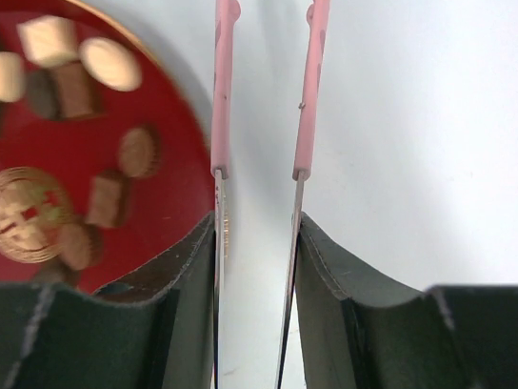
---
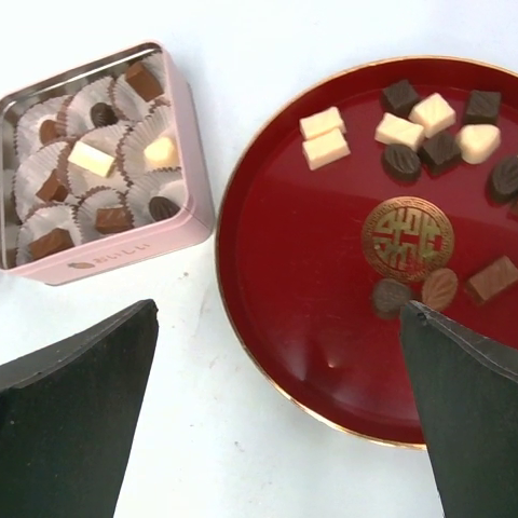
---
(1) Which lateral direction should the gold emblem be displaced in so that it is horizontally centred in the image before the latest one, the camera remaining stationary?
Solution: right
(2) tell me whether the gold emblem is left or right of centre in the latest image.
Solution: right
